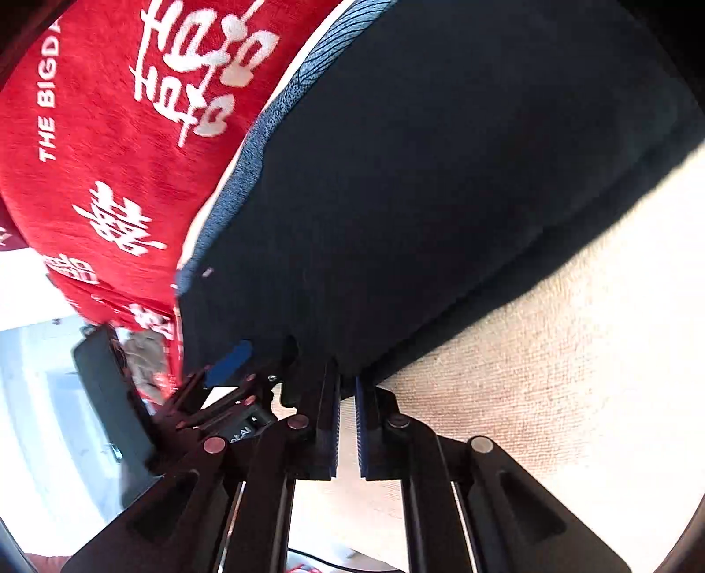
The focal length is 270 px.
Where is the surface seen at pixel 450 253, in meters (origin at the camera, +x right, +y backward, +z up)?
(0.041, -0.103, 0.018)

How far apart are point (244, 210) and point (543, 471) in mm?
260

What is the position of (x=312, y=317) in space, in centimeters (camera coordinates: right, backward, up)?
(-2.1, -16.4, -1.1)

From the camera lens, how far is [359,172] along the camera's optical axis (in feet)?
0.426

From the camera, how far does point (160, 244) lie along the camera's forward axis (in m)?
0.412

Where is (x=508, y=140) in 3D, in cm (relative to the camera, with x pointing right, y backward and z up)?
(6.2, -7.8, 6.1)

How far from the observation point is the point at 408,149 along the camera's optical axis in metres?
0.109

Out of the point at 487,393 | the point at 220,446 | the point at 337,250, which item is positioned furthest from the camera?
the point at 337,250

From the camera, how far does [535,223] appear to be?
78 mm

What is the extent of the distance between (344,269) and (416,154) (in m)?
0.069

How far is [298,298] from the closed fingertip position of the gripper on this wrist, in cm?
6.6

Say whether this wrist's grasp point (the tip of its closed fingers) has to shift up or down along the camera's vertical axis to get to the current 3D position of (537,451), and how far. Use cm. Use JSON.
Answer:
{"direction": "down", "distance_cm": 2.2}

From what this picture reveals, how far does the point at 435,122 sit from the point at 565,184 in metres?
0.062

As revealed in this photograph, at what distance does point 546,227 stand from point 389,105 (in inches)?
3.66

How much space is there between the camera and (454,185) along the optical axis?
0.098 metres

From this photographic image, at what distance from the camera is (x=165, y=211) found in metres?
0.335

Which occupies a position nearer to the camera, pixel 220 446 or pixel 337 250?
pixel 220 446

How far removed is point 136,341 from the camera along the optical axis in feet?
3.505

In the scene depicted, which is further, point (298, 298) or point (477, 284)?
point (298, 298)

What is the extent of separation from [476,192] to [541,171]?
2.9 cm

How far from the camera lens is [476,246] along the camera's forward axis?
0.096 meters

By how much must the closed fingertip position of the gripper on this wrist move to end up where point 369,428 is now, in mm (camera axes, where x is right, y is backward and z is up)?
(6, 49, -5)

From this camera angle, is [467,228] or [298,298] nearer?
[467,228]

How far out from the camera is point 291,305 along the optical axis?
0.584 ft

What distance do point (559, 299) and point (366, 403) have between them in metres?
0.080

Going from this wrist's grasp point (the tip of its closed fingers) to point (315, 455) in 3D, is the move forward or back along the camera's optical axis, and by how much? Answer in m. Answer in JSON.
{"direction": "back", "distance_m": 0.059}

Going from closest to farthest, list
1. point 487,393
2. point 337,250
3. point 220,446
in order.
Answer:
point 220,446
point 487,393
point 337,250
